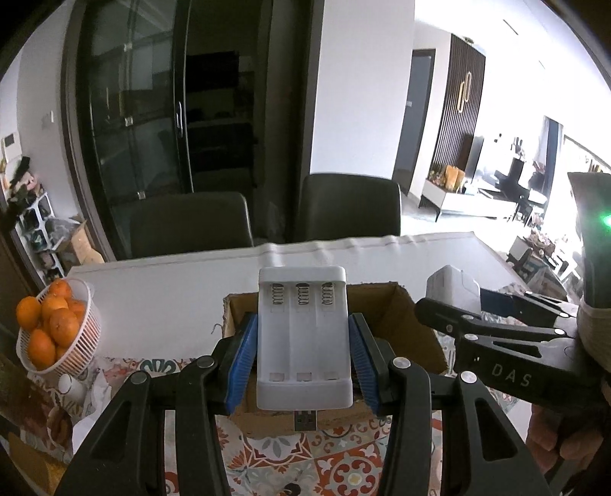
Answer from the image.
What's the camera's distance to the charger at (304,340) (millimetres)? 111 mm
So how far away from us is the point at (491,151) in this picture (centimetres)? 222.1 cm
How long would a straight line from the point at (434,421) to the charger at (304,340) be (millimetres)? 347 mm
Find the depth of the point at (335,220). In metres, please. 0.788 m
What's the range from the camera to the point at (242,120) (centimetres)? 125.8 cm
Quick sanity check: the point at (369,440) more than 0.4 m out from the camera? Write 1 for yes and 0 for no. 0
